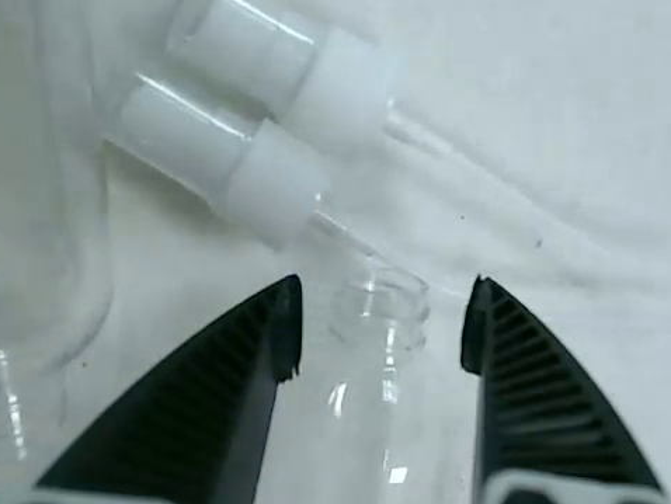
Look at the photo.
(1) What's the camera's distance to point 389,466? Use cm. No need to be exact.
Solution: Approximately 18cm.
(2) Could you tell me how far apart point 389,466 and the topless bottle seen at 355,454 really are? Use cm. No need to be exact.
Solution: It's about 1cm.
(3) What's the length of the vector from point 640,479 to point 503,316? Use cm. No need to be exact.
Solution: Around 5cm, point to point.
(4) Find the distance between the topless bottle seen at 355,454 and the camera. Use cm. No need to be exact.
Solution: I'd say 17cm.
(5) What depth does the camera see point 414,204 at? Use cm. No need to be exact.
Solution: Around 16cm.
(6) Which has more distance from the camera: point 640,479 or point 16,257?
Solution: Farther: point 16,257
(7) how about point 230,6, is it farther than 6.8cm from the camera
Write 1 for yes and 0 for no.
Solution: 1
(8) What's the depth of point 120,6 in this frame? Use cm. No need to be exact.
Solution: Depth: 14cm.
